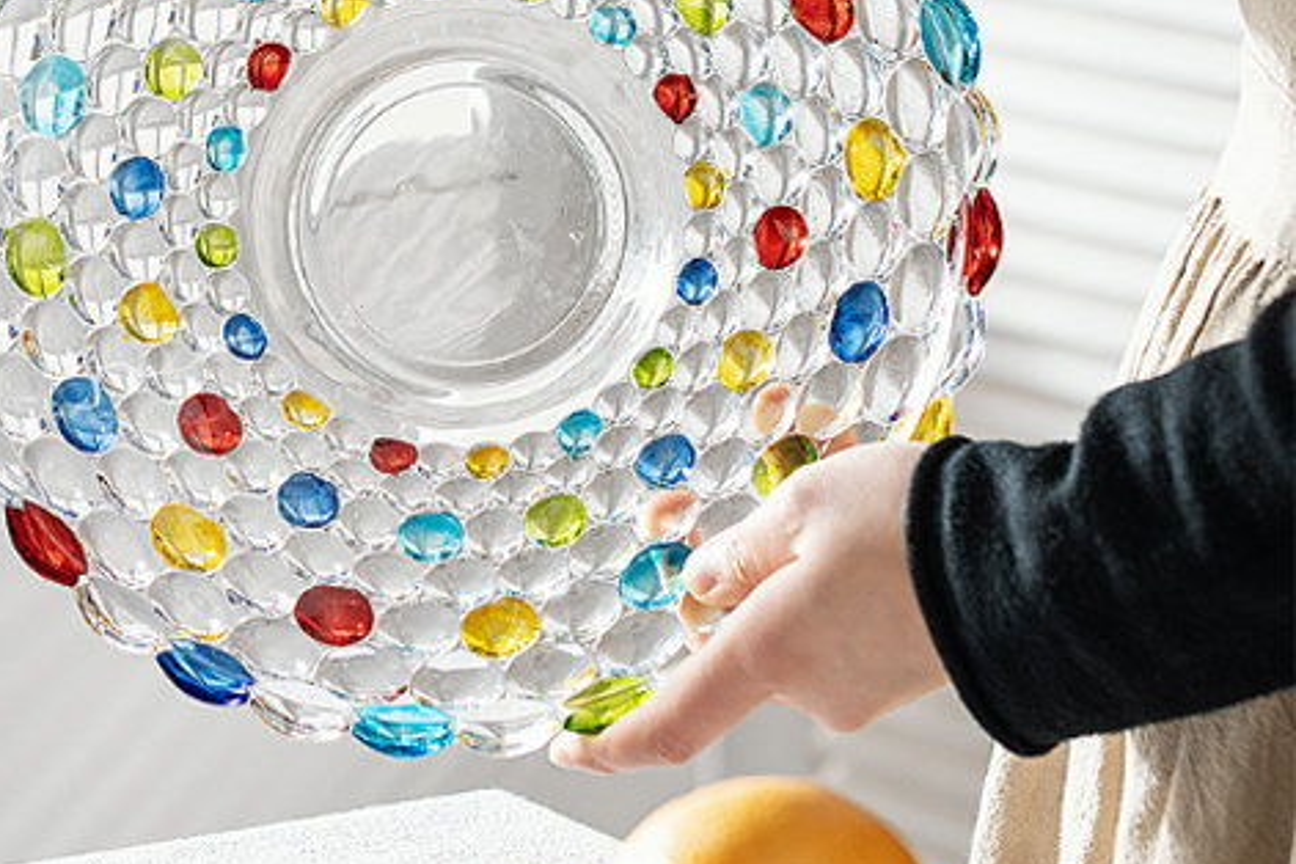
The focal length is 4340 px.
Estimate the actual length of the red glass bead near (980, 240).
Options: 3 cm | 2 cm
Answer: 3 cm
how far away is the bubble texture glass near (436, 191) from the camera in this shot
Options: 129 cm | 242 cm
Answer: 129 cm
